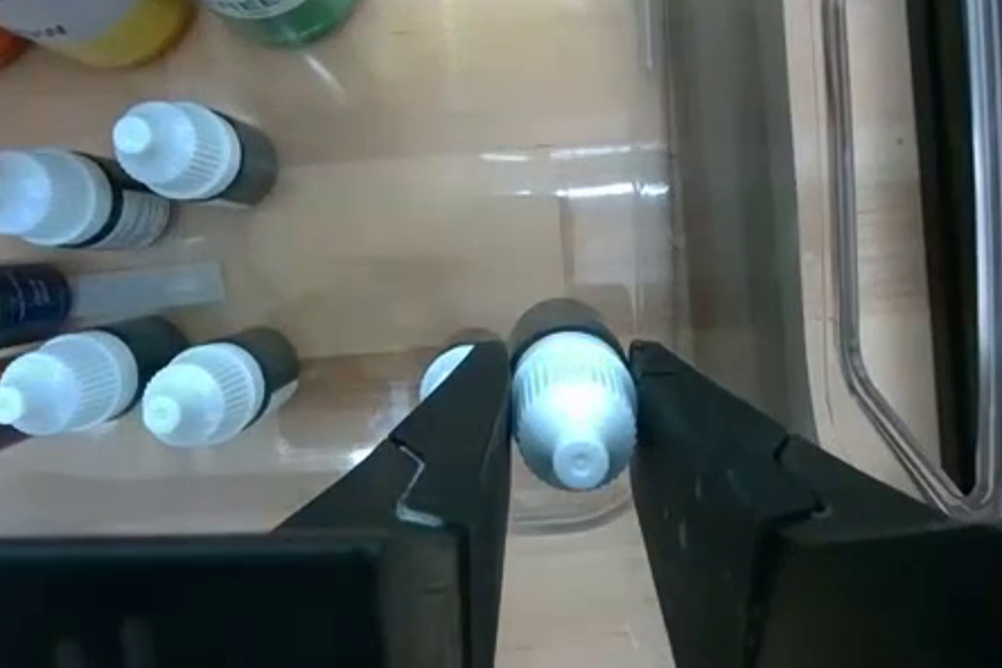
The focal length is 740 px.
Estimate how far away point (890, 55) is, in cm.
17.6
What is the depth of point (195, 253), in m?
0.17
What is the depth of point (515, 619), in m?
0.17
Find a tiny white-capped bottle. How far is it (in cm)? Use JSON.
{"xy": [190, 152], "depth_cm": 12.6}
